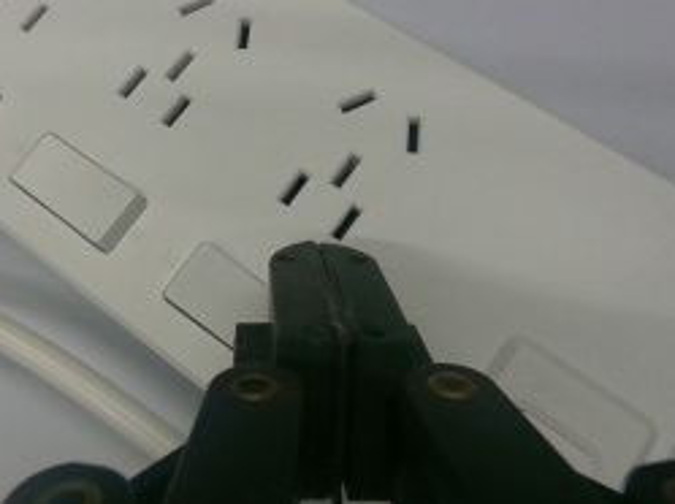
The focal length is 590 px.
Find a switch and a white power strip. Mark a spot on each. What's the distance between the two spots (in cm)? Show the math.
Switch: at (218, 291), depth ≈ 11.4 cm
White power strip: at (275, 126), depth ≈ 12.3 cm
Difference in the image plane ≈ 3.6 cm
Depth difference = 12.3 − 11.4 = 0.9 cm
Straight-line distance = √(difference in the image plane² + depth difference²) = √(3.6² + 0.9²) = 3.7 cm
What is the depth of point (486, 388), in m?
0.069
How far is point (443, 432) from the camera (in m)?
0.063
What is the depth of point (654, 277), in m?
0.106
